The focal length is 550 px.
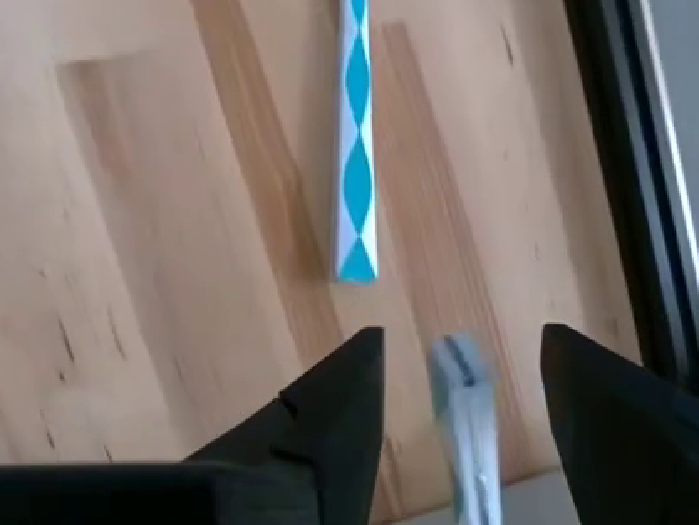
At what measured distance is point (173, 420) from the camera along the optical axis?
0.610 ft

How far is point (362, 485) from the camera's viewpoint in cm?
8.2

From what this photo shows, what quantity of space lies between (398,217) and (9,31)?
0.131 meters

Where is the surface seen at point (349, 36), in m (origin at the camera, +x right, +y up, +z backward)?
(0.001, 0.078, -0.187)

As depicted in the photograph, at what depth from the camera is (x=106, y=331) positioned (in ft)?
0.590

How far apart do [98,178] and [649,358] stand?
0.737ft

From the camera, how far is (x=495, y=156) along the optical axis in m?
0.207

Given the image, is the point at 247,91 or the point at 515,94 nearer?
the point at 247,91

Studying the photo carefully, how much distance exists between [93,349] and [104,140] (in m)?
0.065

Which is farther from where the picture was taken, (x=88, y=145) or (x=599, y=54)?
(x=599, y=54)

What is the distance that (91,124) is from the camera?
175 mm

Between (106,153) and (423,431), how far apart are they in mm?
145

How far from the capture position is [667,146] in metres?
0.207

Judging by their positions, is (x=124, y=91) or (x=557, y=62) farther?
(x=557, y=62)

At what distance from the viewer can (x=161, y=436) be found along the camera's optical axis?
185mm

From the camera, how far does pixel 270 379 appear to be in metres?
0.192

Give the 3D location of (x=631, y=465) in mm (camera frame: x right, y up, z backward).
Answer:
(37, -26, -67)

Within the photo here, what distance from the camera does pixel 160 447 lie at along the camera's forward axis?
18.6 centimetres

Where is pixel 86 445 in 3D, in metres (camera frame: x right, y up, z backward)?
(-0.081, -0.057, -0.180)

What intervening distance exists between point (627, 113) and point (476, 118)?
0.203 feet

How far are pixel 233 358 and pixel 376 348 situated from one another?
0.351ft
